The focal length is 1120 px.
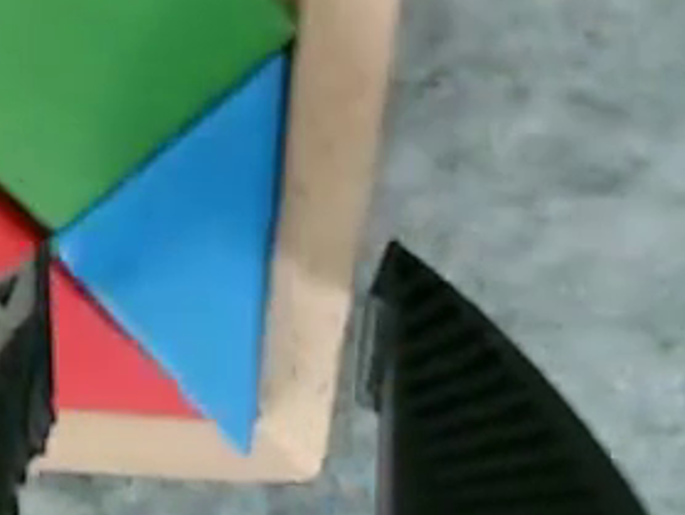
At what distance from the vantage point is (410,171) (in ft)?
0.404

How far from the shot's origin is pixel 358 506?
0.508 ft

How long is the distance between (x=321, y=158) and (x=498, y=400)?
29 millimetres

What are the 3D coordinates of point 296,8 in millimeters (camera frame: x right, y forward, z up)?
(-4, 107, 24)

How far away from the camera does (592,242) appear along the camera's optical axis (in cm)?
13.2

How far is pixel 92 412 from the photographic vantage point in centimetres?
12.6

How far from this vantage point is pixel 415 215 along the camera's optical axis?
0.126m

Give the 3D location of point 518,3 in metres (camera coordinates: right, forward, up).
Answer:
(0.017, 0.113, 0.025)

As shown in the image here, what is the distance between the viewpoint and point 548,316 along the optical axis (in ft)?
0.449

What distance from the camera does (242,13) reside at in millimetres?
104

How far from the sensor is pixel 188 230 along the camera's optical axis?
0.372 feet

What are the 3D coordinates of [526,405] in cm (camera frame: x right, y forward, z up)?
(1.5, 10.2, -1.2)

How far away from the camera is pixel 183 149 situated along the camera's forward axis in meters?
0.108

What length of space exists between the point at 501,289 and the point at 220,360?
0.034m

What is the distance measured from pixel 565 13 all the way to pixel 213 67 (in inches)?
1.40

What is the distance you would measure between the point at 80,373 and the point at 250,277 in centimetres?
2.2
